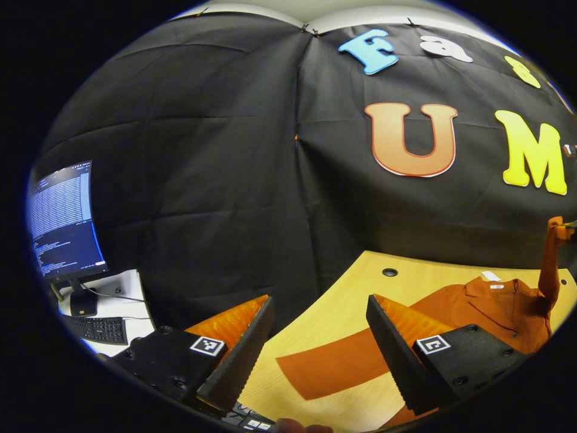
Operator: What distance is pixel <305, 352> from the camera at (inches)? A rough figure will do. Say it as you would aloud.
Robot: eleven inches
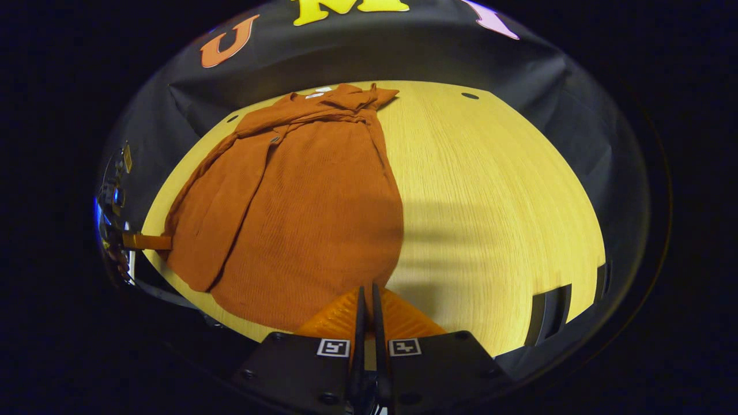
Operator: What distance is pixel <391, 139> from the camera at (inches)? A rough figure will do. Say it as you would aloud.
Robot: nine inches
